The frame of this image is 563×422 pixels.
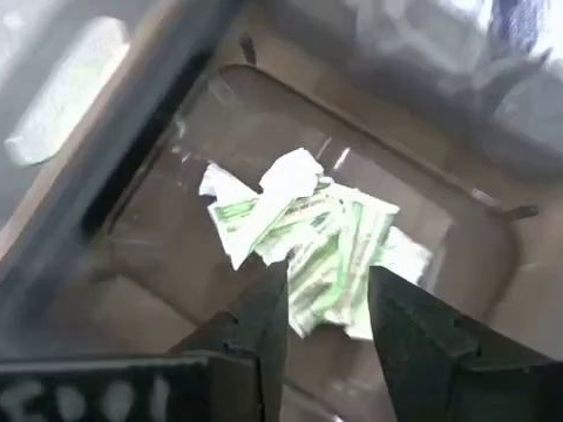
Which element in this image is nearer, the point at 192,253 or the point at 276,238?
the point at 276,238

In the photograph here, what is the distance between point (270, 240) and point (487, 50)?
0.119m

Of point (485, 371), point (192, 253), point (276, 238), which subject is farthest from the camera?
point (192, 253)

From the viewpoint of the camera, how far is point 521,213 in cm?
16.8

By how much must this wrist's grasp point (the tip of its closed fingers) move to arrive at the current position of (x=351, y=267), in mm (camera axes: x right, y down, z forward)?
(14, 3, 47)

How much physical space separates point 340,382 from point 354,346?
0.057 ft

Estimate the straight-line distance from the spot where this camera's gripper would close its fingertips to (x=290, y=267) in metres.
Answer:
0.047

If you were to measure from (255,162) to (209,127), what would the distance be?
0.028 meters

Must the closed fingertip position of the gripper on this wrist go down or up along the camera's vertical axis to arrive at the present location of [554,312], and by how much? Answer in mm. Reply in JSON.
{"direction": "down", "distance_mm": 25}

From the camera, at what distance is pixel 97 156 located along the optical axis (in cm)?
15.5

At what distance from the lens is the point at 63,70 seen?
0.124 metres

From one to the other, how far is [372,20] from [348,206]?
8.6cm

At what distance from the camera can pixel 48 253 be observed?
15.8cm

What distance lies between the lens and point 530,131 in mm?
162

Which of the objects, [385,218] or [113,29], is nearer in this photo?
[113,29]

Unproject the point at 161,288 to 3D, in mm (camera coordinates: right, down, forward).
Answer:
(-56, 36, 178)

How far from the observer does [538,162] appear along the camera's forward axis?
16.5 cm

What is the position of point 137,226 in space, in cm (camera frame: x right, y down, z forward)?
(-6.7, 0.7, 18.2)

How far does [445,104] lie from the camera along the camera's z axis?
0.554 feet

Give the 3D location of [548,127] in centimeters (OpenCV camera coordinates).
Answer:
(11.7, -3.7, 16.0)

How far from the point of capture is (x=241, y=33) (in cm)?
18.2

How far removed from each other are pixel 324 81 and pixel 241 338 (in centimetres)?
14.4

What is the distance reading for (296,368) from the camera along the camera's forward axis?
0.170 metres

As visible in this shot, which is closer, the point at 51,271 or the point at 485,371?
the point at 485,371

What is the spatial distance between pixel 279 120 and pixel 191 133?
42 mm

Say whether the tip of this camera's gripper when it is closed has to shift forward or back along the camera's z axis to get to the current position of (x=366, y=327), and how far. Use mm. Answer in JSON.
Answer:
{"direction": "forward", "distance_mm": 50}

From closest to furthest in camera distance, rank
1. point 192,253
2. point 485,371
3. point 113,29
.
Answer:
1. point 485,371
2. point 113,29
3. point 192,253
